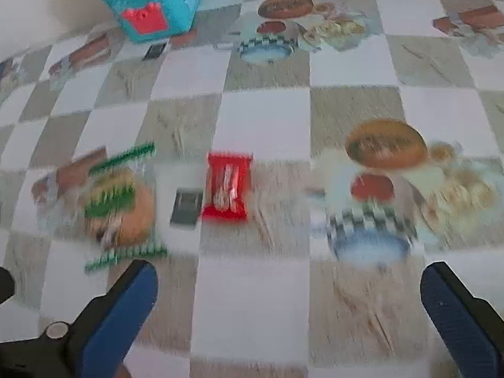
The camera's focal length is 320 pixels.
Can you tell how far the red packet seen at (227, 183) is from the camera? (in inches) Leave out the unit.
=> 7
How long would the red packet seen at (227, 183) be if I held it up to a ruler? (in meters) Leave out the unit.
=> 0.04
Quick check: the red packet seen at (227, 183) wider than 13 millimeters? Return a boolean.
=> true
